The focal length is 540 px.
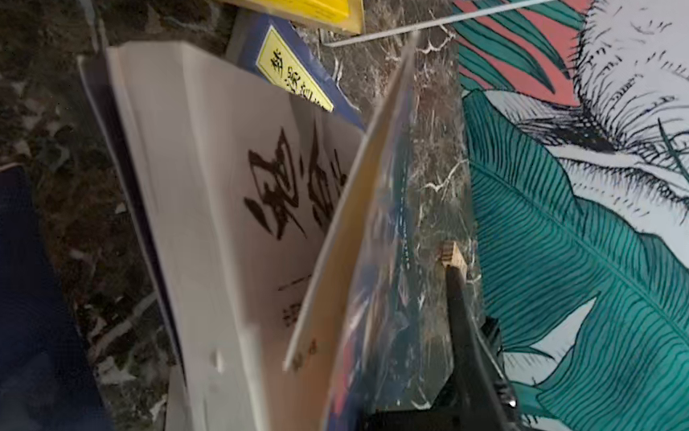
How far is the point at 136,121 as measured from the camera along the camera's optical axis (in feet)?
0.419

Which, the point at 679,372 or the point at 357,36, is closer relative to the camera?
the point at 357,36

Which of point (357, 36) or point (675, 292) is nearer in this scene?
point (357, 36)

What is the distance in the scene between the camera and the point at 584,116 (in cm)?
79.3

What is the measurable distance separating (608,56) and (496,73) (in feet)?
0.544

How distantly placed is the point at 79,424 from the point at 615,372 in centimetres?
82.0

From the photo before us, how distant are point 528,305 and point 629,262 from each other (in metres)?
0.168

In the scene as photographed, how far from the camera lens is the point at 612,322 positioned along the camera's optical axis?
2.727ft

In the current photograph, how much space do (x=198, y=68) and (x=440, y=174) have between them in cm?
57.7

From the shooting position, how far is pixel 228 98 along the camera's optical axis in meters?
0.145

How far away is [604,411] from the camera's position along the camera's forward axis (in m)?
0.864

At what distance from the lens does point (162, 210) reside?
0.129 meters

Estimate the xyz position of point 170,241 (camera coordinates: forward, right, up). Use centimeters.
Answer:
(12.9, -4.0, -0.5)

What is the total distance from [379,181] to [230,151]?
0.128ft

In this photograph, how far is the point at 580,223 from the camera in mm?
825

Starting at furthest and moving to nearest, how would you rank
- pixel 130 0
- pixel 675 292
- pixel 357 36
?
1. pixel 675 292
2. pixel 357 36
3. pixel 130 0

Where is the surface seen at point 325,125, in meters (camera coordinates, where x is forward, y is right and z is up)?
(0.207, -0.007, 0.033)

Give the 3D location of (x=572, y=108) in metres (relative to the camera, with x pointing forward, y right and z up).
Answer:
(0.798, 0.350, 0.156)

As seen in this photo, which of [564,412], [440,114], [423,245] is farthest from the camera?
[564,412]

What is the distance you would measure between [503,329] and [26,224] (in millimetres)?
819

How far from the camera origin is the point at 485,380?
203 millimetres

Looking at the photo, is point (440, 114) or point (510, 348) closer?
point (440, 114)

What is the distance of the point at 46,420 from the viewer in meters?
0.225
